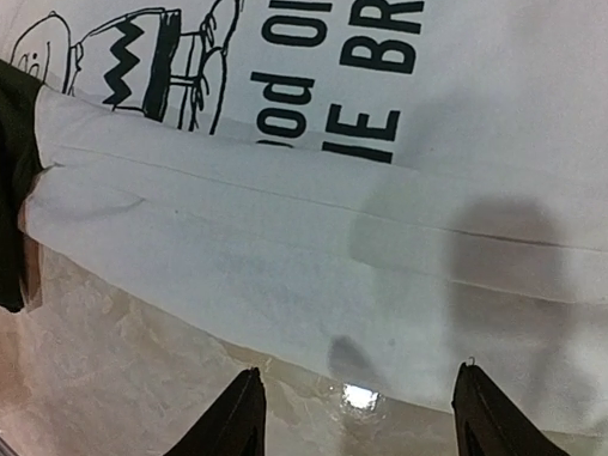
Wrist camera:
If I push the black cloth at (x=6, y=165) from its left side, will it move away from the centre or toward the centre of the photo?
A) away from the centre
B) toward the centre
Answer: B
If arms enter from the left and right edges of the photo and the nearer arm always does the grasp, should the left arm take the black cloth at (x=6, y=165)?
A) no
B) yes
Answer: B
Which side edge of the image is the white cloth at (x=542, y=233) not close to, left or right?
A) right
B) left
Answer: B
